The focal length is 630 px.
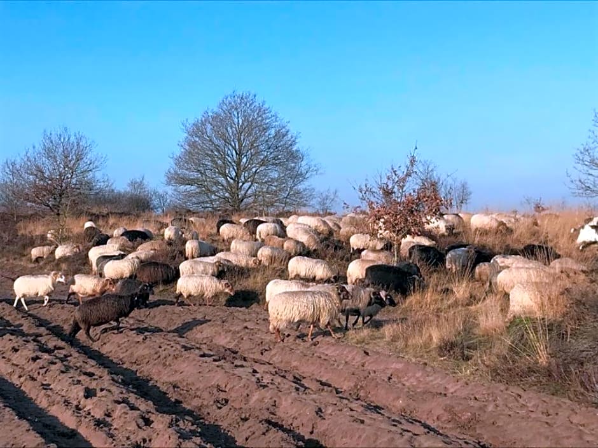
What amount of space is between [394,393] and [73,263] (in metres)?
15.8

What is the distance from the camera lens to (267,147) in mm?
33000

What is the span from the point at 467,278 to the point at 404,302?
9.17ft

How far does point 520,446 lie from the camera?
18.9ft

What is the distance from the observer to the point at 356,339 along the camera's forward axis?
9.80 m

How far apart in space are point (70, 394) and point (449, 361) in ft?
15.5

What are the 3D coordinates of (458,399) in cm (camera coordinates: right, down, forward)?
(175, 193, 695)

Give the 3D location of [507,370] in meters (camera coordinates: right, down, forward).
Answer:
(2.53, 1.77, 7.65)

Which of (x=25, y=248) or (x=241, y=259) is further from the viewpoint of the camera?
(x=25, y=248)

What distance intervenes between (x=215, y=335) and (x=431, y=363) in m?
3.92

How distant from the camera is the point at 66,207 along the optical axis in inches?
1091

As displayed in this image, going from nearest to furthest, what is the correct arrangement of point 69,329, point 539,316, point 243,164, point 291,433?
point 291,433, point 539,316, point 69,329, point 243,164

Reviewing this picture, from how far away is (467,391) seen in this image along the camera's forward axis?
723cm

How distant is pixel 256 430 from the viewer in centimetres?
616

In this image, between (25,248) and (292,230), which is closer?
(292,230)

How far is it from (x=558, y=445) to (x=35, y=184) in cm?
2701

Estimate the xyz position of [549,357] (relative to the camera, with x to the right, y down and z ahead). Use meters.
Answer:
(3.07, 1.64, 7.73)

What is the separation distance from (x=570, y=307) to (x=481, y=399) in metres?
2.85

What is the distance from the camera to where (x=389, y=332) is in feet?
32.2

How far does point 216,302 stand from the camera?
14055 mm

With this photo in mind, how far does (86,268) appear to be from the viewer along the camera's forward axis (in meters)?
19.9

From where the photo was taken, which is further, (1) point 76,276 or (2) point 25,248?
(2) point 25,248

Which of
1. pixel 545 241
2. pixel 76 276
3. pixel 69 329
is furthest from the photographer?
pixel 545 241
